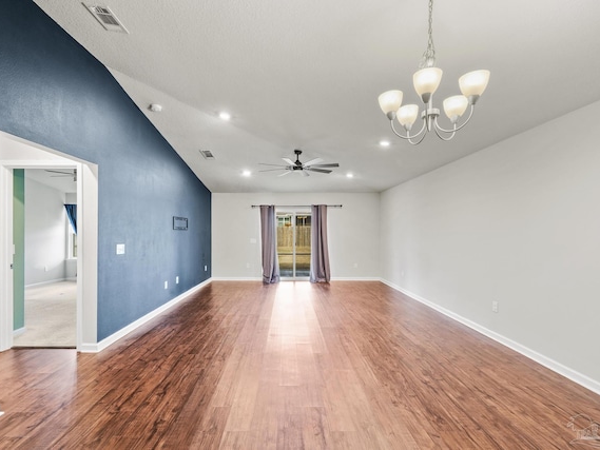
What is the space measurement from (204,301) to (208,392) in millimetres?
3233

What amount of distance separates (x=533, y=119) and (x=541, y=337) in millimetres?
2166

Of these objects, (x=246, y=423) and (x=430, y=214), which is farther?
(x=430, y=214)

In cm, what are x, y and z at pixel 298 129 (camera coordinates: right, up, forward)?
(-2, 134, 413)

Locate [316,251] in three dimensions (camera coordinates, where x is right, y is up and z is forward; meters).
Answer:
(0.43, -0.69, 7.81)

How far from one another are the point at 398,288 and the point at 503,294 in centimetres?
320

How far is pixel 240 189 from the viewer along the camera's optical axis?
24.8 feet

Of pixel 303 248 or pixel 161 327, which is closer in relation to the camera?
pixel 161 327

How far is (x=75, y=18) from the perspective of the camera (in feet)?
8.29

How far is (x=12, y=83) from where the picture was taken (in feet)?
7.00

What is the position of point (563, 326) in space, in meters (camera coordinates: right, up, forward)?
(2.42, -0.93, 2.82)

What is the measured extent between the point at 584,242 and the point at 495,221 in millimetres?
1082

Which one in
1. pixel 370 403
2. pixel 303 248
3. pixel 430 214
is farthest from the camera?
pixel 303 248

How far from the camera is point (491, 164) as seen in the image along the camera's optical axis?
3.76m

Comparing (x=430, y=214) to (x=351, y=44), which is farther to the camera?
(x=430, y=214)

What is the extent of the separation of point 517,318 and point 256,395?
2921 millimetres

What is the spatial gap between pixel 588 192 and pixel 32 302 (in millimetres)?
7996

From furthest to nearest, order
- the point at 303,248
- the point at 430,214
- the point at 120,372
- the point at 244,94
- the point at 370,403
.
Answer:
the point at 303,248, the point at 430,214, the point at 244,94, the point at 120,372, the point at 370,403

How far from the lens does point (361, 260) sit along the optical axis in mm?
7965

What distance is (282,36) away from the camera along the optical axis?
7.74 feet

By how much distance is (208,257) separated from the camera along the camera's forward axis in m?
7.56

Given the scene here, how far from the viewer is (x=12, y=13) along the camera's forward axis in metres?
2.14

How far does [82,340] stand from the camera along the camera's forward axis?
3.12 m
